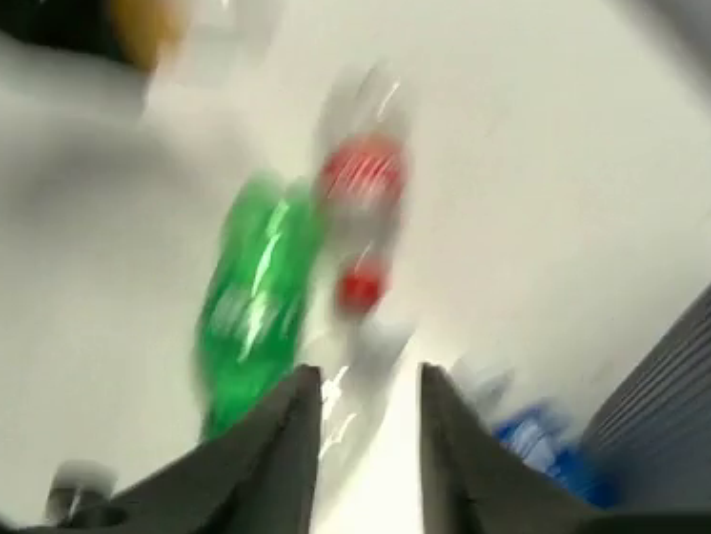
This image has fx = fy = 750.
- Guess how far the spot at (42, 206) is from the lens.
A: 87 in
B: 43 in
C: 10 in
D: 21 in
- D
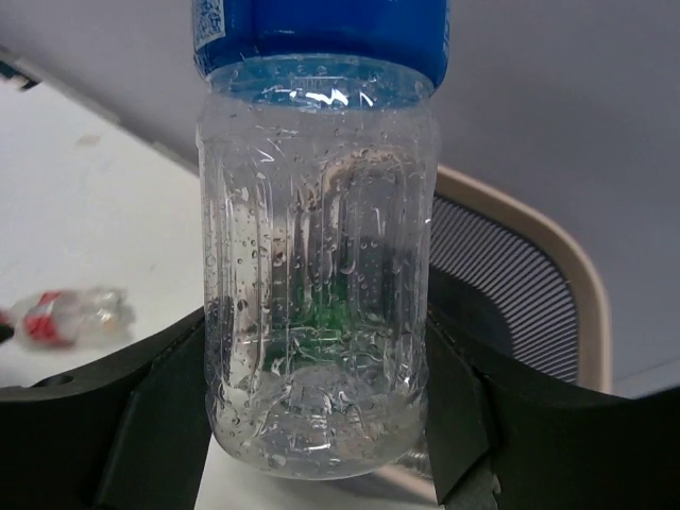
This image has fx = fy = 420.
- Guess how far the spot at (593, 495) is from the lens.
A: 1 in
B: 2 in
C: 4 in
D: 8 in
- B
